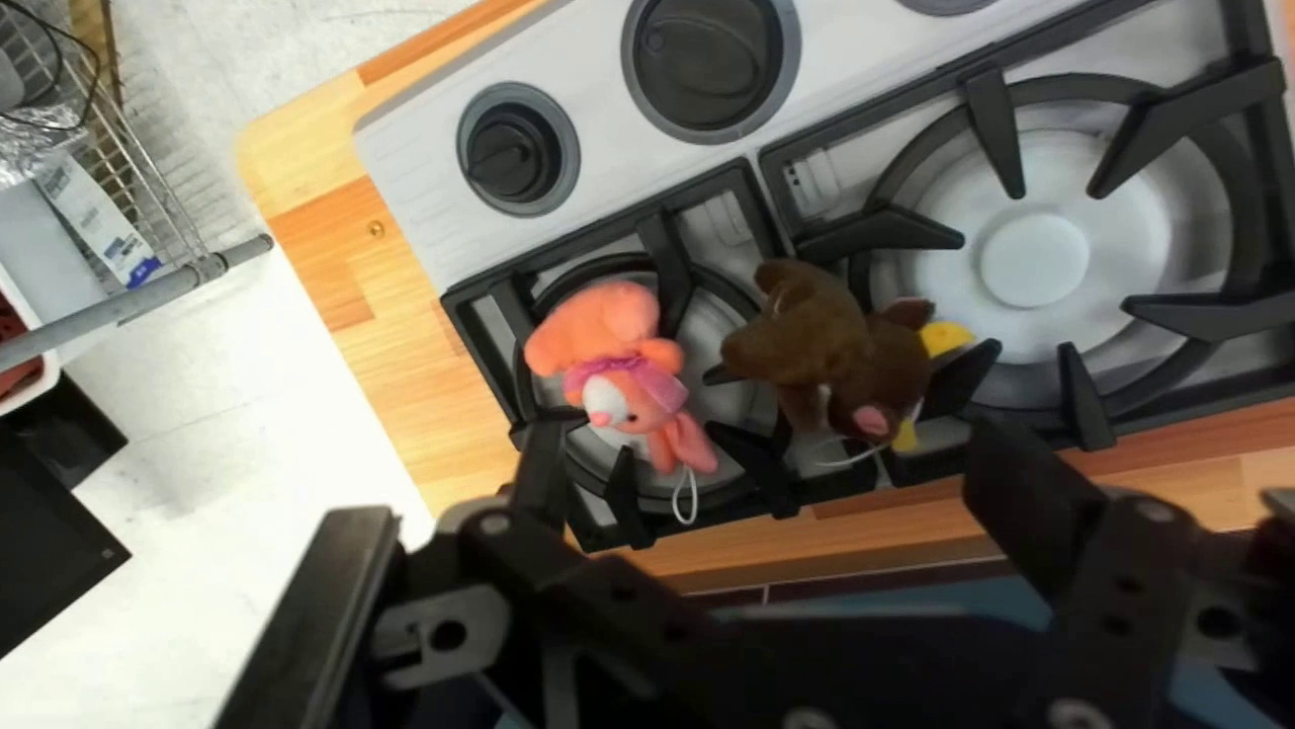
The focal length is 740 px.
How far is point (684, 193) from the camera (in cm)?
26.0
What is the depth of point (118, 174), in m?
0.981
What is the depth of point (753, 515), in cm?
30.4
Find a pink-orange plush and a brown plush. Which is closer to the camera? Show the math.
Pink-orange plush: pixel (627, 376), depth: about 26.7 cm
Brown plush: pixel (825, 345), depth: about 22.7 cm
Compare the depths: 22.7 < 26.7
Closer: brown plush
